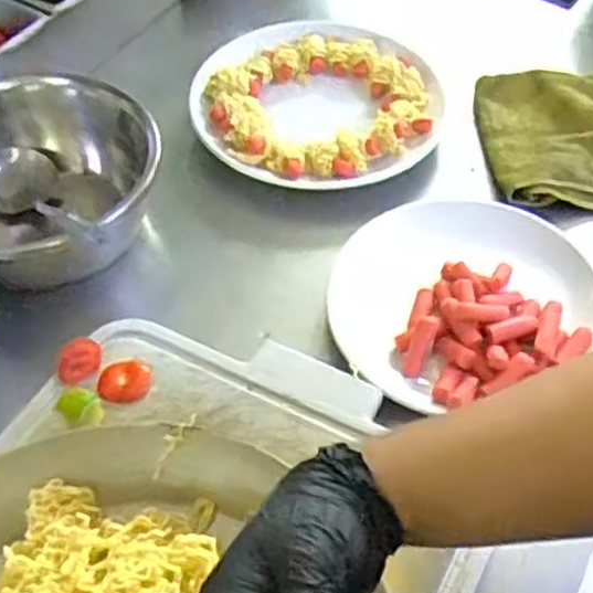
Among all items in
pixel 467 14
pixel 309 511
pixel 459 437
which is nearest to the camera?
pixel 309 511

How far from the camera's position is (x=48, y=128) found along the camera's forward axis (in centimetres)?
78.6

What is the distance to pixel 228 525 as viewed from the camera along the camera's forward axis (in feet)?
1.760

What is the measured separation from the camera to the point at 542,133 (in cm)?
82.5

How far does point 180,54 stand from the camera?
1.050m

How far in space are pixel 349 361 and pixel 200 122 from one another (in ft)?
1.101

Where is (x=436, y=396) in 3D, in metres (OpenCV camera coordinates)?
(0.108, 0.078, 0.609)

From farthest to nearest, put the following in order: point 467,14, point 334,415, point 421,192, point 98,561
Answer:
point 467,14 > point 421,192 > point 334,415 > point 98,561

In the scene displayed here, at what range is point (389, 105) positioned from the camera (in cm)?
83.5

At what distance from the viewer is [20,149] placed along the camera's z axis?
0.794 m

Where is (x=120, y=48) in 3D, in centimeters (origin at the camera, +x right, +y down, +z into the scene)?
(-20.3, -29.0, 98.2)

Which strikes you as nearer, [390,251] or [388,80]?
[390,251]

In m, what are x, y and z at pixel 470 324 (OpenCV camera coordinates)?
(0.140, 0.022, 0.634)

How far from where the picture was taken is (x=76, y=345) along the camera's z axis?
0.638 m

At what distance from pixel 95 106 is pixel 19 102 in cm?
6.5

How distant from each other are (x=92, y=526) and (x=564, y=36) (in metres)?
0.894

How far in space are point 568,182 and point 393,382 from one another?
0.977 feet

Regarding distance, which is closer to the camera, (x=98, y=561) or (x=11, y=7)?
(x=98, y=561)

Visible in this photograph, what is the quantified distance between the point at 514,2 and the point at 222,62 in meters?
0.470

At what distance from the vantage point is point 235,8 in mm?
1209

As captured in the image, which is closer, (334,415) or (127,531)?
(127,531)

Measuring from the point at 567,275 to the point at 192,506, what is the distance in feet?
1.265

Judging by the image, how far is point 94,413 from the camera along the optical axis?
1.949 feet
